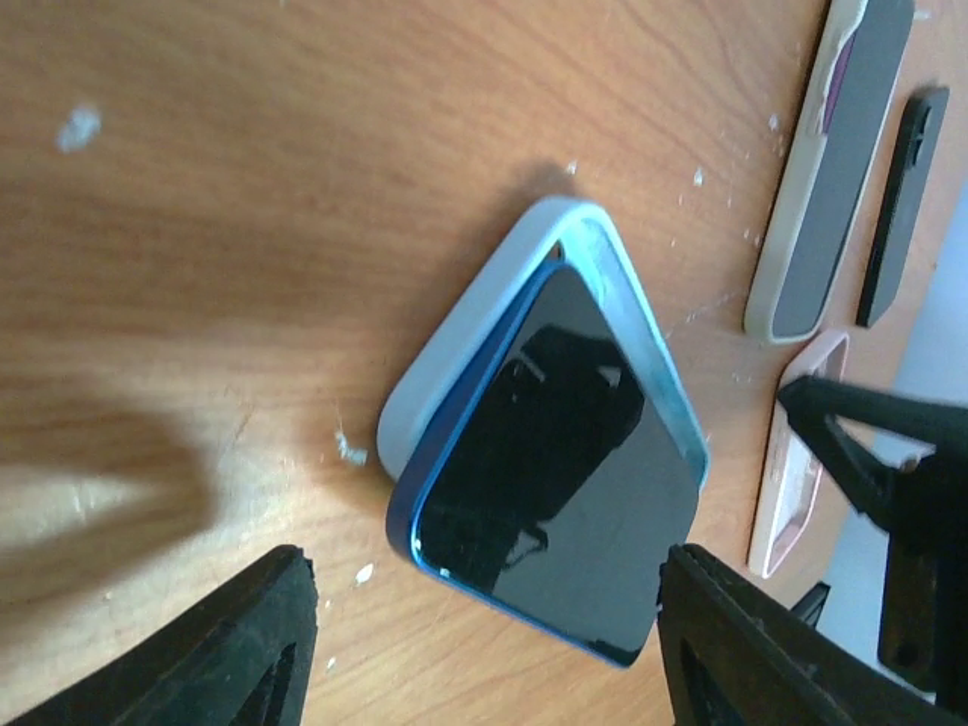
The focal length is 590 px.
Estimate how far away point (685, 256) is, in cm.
19.5
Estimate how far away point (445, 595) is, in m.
0.153
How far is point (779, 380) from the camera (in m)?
0.309
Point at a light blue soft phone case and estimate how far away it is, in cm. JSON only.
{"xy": [463, 342], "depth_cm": 11.7}
